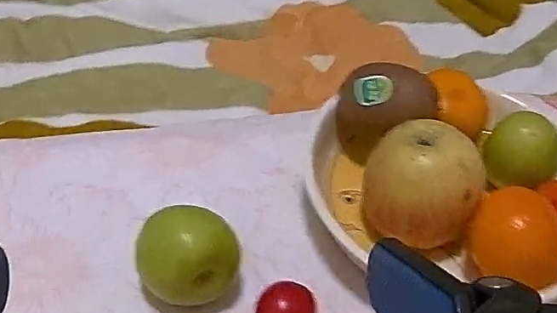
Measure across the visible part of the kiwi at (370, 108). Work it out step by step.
Real size ≈ 6.5 cm
Opposite edges: (337, 129), (423, 75)
Apparent size = √((423 - 337)² + (129 - 75)²) = 102 px
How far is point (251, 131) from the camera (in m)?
0.441
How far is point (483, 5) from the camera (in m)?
0.913
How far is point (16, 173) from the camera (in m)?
0.402
